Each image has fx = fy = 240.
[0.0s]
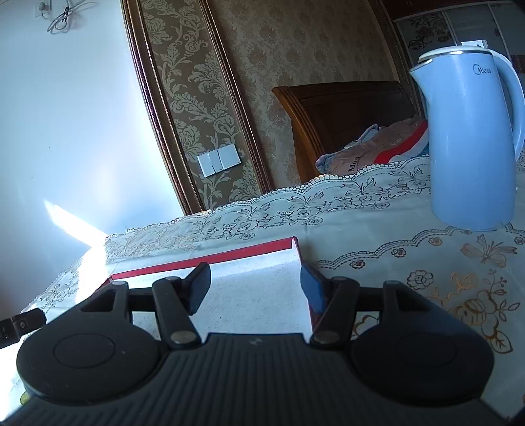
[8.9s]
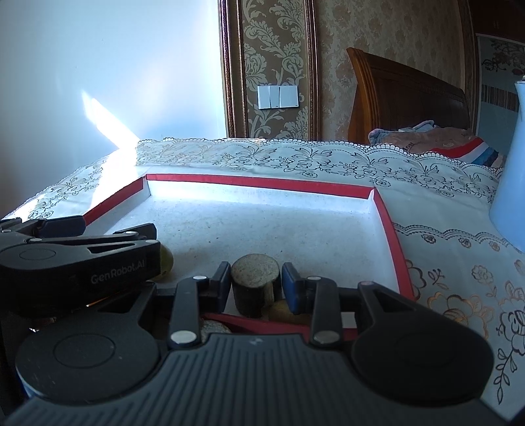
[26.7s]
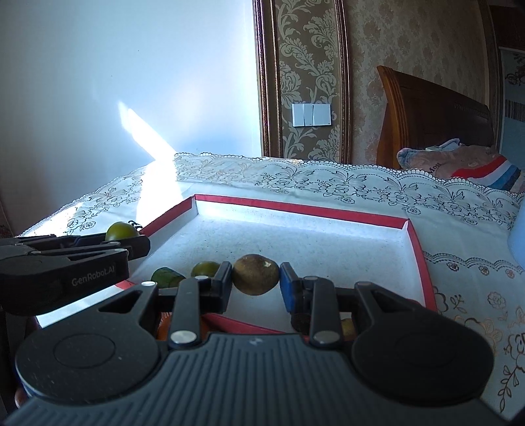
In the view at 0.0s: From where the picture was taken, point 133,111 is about 0.809 m away.
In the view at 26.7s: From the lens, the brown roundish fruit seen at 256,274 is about 0.129 m away.
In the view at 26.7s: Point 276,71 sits 0.778 m from the camera.
